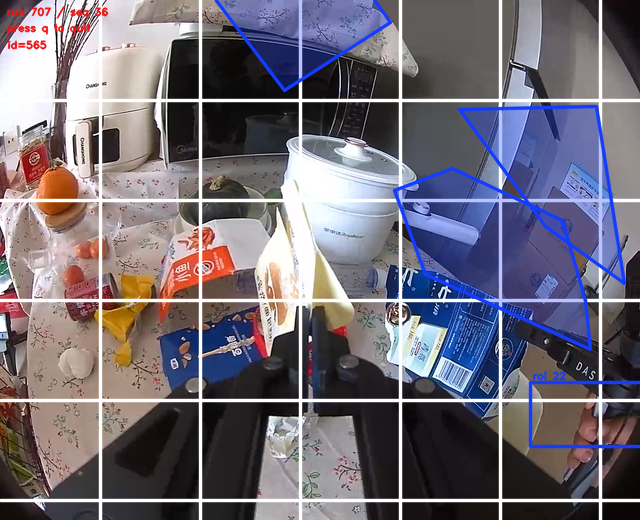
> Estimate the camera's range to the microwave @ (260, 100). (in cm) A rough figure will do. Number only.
41
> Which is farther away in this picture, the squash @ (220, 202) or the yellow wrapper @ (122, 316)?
squash
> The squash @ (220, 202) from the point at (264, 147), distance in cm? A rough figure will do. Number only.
20
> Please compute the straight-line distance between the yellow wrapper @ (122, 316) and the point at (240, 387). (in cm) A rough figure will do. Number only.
27
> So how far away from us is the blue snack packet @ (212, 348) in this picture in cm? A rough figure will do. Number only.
25
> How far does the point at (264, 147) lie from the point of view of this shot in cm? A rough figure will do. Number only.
48
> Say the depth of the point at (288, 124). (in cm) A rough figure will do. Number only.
47
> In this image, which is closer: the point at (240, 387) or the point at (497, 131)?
point at (240, 387)
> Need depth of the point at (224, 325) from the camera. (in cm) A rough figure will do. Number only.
27
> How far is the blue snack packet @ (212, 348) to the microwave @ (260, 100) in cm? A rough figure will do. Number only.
43
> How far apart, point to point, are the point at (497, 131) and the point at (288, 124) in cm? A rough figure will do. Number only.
47
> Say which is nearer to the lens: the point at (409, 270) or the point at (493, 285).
point at (409, 270)
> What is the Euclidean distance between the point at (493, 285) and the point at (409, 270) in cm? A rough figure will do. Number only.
112
